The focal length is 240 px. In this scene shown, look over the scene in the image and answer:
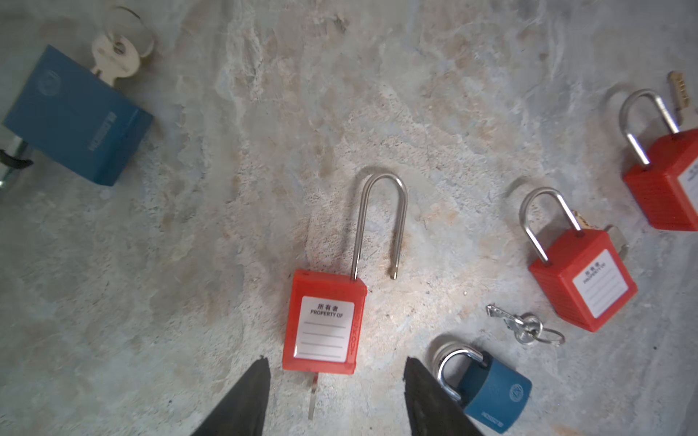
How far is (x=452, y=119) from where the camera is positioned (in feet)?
0.47

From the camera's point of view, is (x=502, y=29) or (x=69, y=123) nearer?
(x=69, y=123)

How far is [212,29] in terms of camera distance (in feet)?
0.41

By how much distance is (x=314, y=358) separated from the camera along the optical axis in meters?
0.12

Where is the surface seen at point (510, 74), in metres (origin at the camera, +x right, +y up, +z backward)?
(0.104, 0.088, -0.146)

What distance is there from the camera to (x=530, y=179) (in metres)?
0.15

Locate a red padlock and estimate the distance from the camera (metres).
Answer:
(324, 321), 0.125 metres

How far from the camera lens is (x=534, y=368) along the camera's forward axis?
0.552 feet

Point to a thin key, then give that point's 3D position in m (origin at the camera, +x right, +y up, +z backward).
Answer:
(312, 396), at (-0.014, -0.093, -0.148)

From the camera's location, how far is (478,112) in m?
0.14

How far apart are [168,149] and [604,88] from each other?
0.26 metres

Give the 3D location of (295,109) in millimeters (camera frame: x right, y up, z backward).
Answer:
(-23, 62, -132)

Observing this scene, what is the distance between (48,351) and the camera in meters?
0.13

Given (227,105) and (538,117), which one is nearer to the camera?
(227,105)

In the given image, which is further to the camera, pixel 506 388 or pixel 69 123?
pixel 506 388

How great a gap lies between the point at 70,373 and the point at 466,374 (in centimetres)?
23.2

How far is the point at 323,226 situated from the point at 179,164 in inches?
3.21

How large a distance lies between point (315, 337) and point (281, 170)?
8.5 centimetres

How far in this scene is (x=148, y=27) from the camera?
0.12 meters
